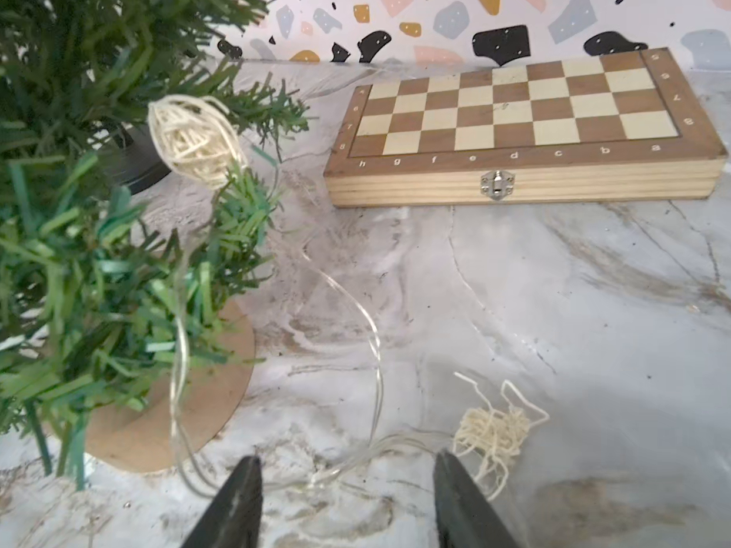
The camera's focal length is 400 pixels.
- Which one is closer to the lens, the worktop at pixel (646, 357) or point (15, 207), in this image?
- That would be point (15, 207).
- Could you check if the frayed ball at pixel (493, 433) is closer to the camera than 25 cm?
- yep
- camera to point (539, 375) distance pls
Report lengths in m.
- That's 0.204 m.
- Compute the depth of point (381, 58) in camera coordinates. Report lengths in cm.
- The depth is 47.6 cm.
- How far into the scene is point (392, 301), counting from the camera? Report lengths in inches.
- 9.7 in or so.
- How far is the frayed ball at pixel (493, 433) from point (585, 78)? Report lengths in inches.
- I get 9.7 in.
